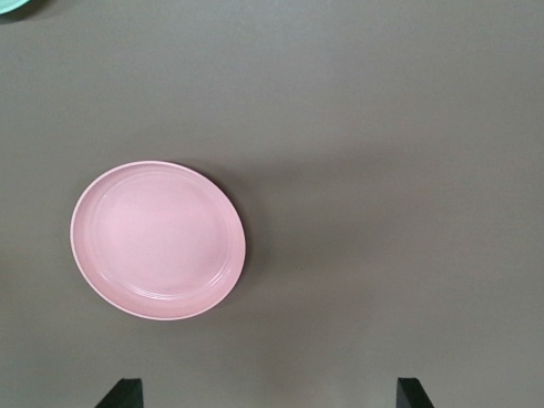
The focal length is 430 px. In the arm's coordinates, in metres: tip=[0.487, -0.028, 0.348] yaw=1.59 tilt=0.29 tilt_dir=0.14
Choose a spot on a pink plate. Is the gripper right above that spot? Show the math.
Pink plate: pixel (157, 240)
Where the gripper would land: (276, 166)
Gap right in the image ~ -0.145 m
Gap up in the image ~ -0.085 m
Image right, in the arm's axes = (cos(yaw), sin(yaw)) = (cos(1.59), sin(1.59)) = (-0.019, 1.000)
Image up, in the arm's axes = (-sin(yaw), cos(yaw)) = (-1.000, -0.019)
Move = gap right * image right + gap up * image up = -0.145 * (-0.019, 1.000) + (-0.085) * (-1.000, -0.019) = (0.088, -0.143) m
Target = tip + move = (0.487, -0.028) + (0.088, -0.143) = (0.575, -0.171) m
Length of the move = sqrt(0.088**2 + (-0.143)**2) = 0.168 m
Lined up (within 0.02 m)? 0.168 >= 0.02, so no
